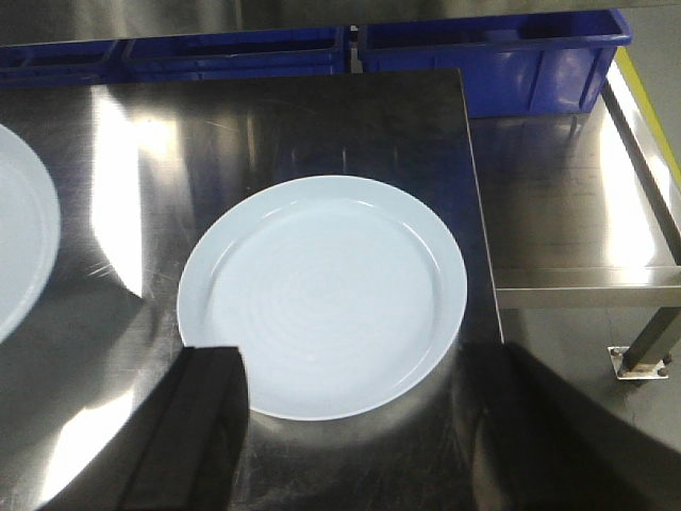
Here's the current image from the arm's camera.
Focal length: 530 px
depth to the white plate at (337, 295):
0.35 metres.
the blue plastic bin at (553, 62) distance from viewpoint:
0.99 metres.
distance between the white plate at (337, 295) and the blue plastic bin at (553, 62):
0.84 metres.
